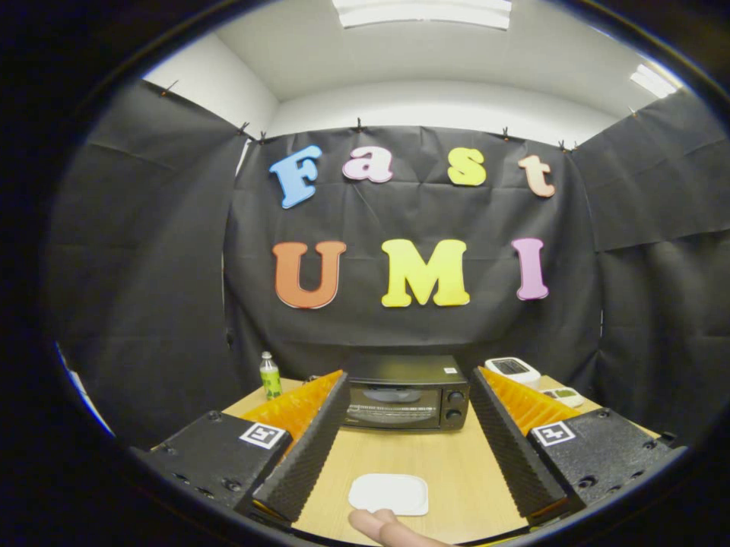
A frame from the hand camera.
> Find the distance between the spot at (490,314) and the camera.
About 875 millimeters.
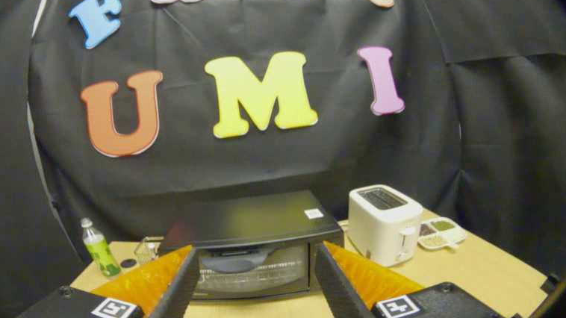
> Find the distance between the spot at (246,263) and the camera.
About 342 millimeters.
